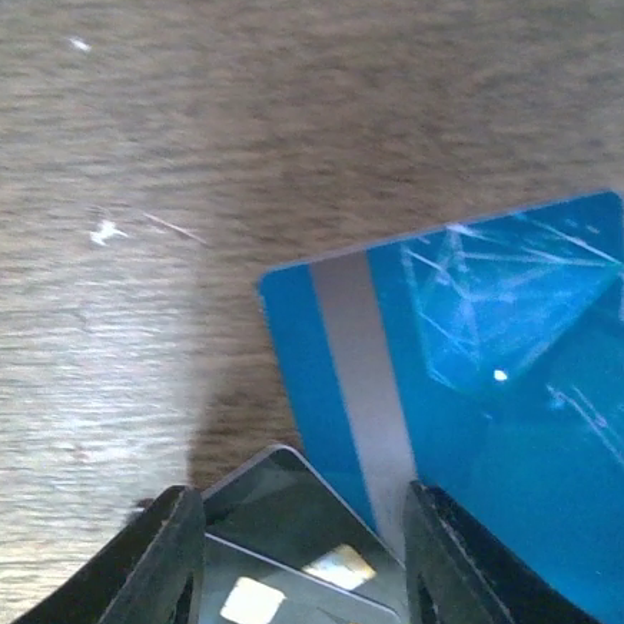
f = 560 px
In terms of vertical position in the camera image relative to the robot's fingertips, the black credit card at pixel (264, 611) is further down.
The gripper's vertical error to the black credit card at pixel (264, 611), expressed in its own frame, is 22mm down.
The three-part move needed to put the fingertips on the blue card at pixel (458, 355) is 24mm right, 30mm up and 5mm forward.
